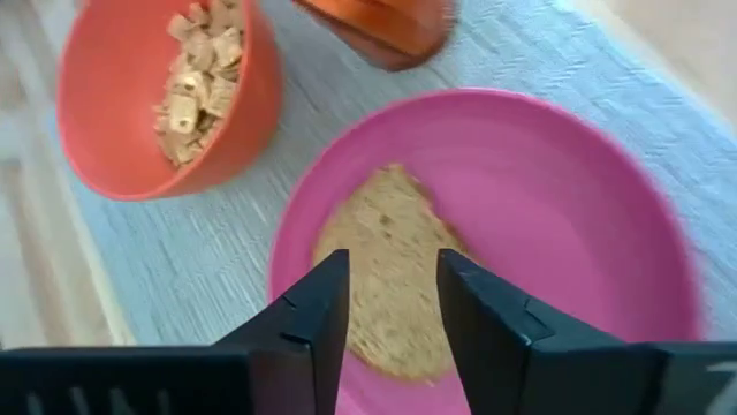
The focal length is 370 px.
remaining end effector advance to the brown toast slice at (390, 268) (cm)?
7.2

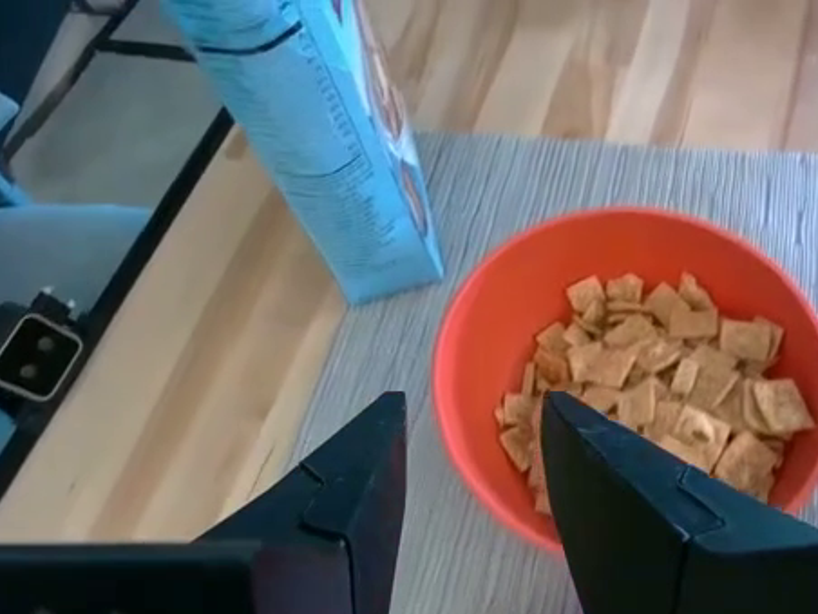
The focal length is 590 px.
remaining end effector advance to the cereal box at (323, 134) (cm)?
13.6

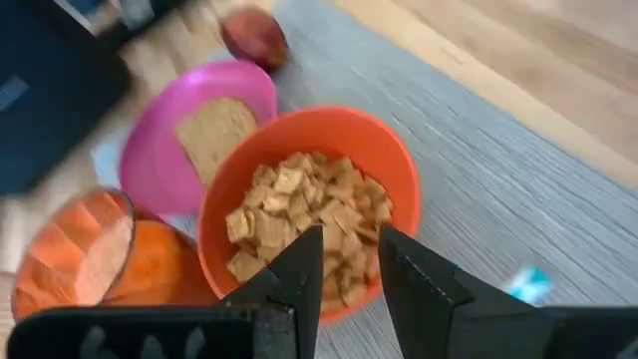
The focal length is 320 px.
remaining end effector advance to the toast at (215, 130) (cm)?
23.1

